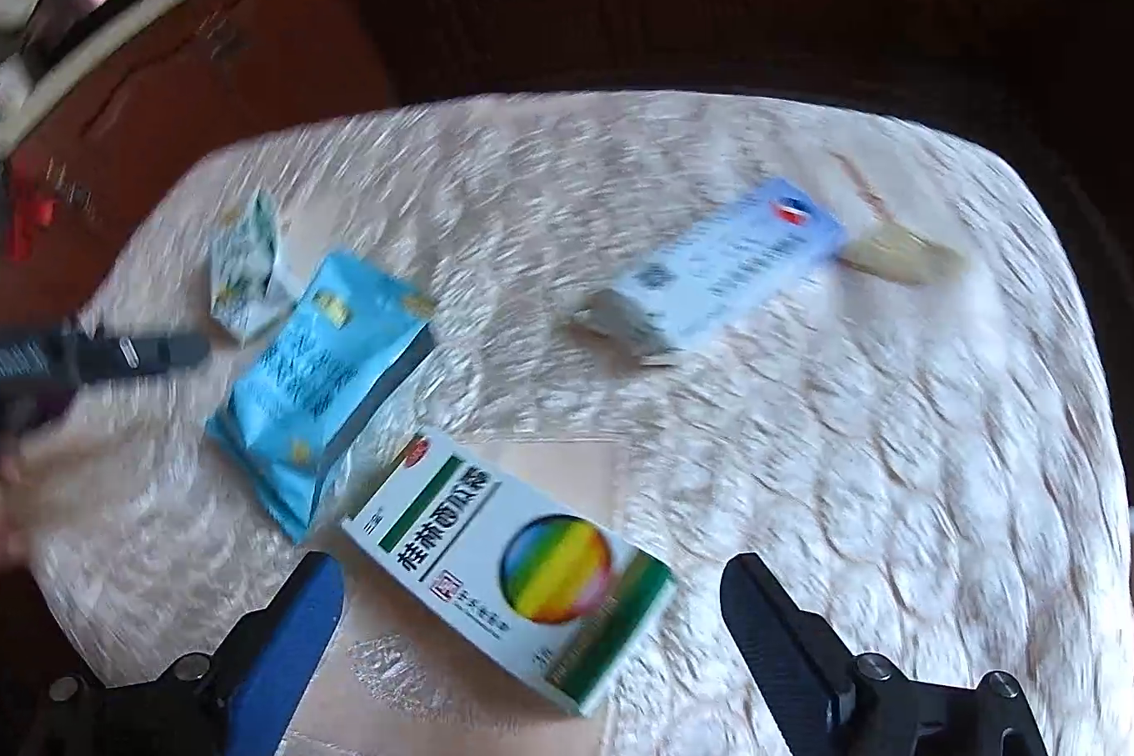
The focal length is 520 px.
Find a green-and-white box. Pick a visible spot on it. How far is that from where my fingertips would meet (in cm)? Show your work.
Where the fingertips would meet: at (527, 560), depth ≈ 12.9 cm
Green-and-white box: at (540, 587), depth ≈ 15.3 cm
Forward = object depth - fingertip depth = 15.3 - 12.9 = 2.4 cm
Right of the fingertips ≈ 0.4 cm
Down from the fingertips ≈ 1.5 cm
Total distance = √(forward² + right² + down²) = √(2.4² + 0.4² + 1.5²) = 2.9 cm
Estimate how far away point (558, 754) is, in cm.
14.4
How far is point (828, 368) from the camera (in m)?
0.191
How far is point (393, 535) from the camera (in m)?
0.177
